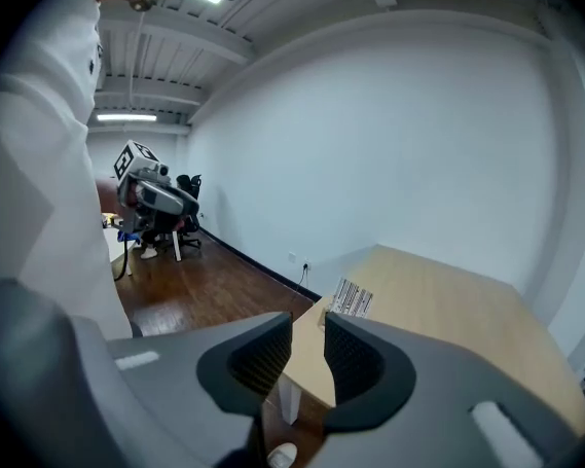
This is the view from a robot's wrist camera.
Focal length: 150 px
depth reading for the spot at pixel 226,248 - 248cm
the spot at pixel 261,249 depth value - 184cm
depth at the spot at pixel 372,153 - 87cm
the spot at pixel 355,251 depth - 108cm
